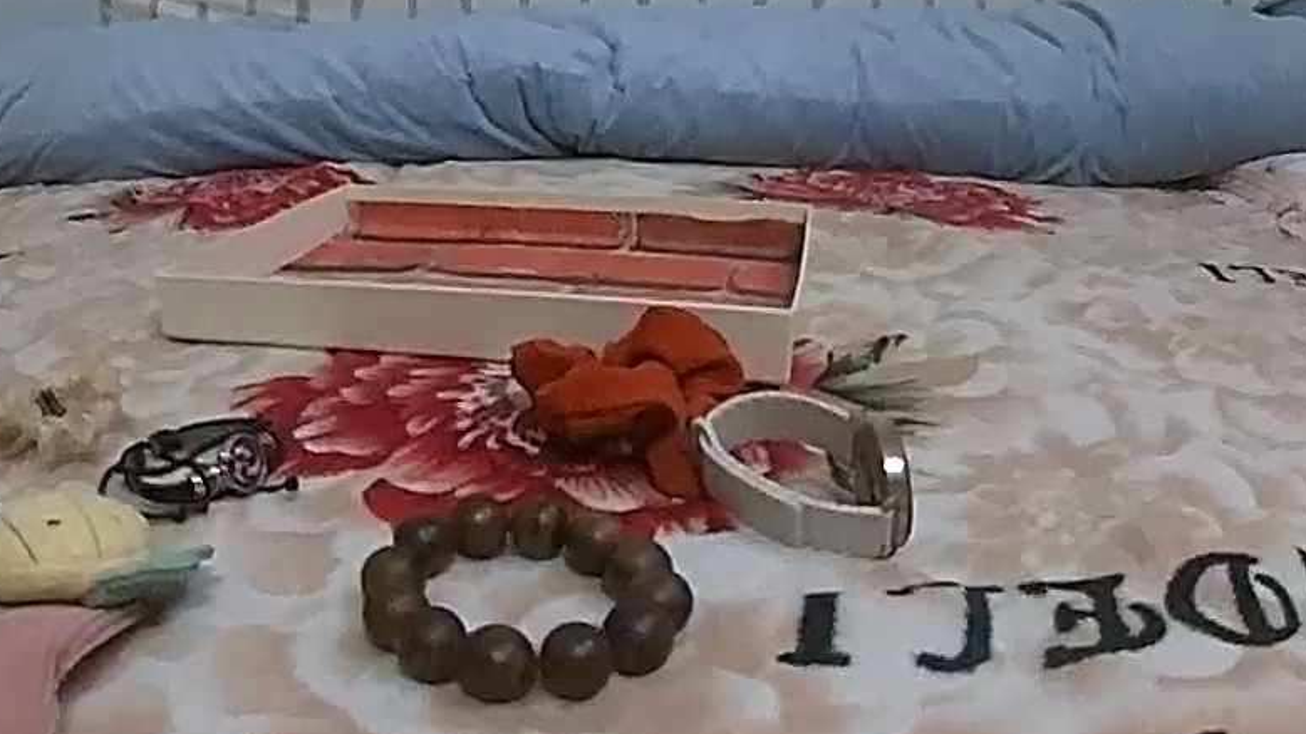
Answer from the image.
Measuring how far the white watch is from the orange scrunchie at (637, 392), with the tape's end hooked on the white watch, which way does the tape run across the photo: left or right?
Left
If the white watch gets towed away from the middle of the image, which side goes last, right or left?
Left
After a quarter turn clockwise of the image, which of the orange scrunchie or the white watch lies closer to the left edge?
The white watch
